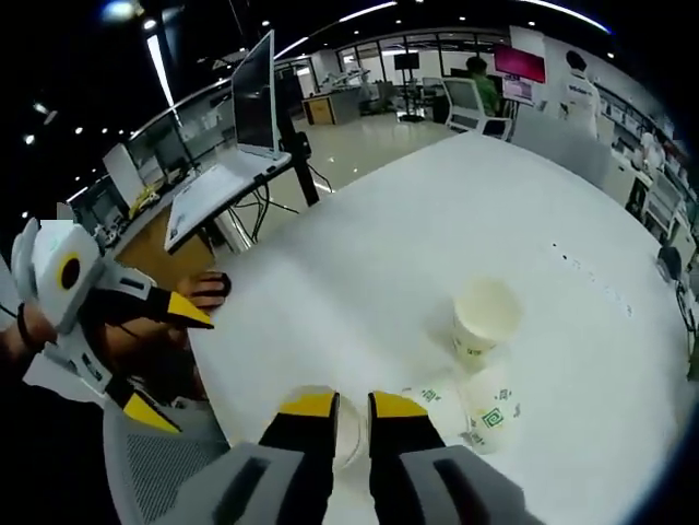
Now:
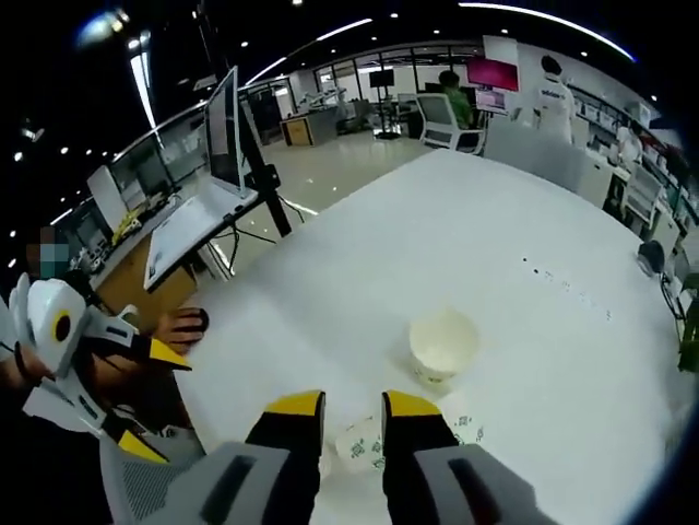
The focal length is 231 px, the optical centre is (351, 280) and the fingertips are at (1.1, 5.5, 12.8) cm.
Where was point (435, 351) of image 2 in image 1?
[480, 319]
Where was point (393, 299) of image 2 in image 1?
[427, 271]
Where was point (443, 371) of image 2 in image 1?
[489, 339]
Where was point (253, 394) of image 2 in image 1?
[278, 364]
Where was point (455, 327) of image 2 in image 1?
[501, 298]
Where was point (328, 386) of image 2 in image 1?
[356, 360]
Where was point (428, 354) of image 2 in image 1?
[475, 322]
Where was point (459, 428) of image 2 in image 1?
[499, 402]
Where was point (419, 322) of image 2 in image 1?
[464, 290]
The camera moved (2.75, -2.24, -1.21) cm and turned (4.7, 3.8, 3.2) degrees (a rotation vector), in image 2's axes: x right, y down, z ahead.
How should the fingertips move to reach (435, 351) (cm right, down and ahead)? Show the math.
Same point in image 1: (480, 319)
Lens distortion: too large to triangulate
Depth by eye ≈ 20.1 cm
Right of the camera ≈ 7.9 cm
Down from the camera ≈ 6.7 cm
Offset = (right, down, depth) - fingertips = (7.9, 6.7, 20.1) - (1.1, 5.5, 12.8) = (6.8, 1.2, 7.3) cm
If I closed now, would that point be between the fingertips? no
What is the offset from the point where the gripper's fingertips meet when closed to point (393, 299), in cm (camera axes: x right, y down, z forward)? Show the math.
Same point in image 1: (427, 271)
Lens distortion: too large to triangulate
Depth by eye ≈ 35.2 cm
Right of the camera ≈ 6.6 cm
Down from the camera ≈ 2.9 cm
Offset = (right, down, depth) - fingertips = (6.6, 2.9, 35.2) - (1.1, 5.5, 12.8) = (5.5, -2.6, 22.4) cm
If I closed now, would that point be between the fingertips? no
